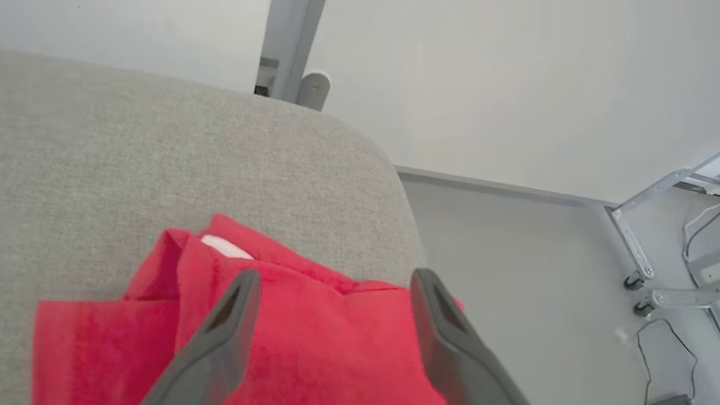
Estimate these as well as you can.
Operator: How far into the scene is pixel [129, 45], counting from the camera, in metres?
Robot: around 0.392 metres
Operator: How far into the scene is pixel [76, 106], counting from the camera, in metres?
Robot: around 0.268 metres
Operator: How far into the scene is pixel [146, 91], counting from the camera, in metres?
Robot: around 0.264 metres
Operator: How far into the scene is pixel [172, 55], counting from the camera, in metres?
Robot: around 0.418 metres
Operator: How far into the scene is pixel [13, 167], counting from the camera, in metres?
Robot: around 0.221 metres
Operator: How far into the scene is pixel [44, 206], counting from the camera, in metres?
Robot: around 0.215 metres
